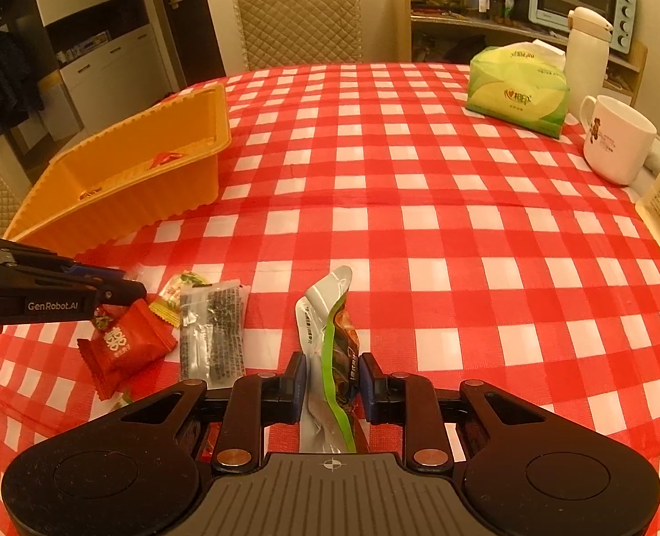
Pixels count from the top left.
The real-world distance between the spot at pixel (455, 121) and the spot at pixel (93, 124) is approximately 246 centimeters.
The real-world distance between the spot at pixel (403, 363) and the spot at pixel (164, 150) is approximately 40 centimeters.
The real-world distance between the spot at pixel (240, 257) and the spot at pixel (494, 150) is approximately 29 centimeters.
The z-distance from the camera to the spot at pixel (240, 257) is 26 centimeters.
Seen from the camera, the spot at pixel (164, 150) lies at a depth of 39 centimeters.
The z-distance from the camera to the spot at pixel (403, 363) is 19 centimeters.
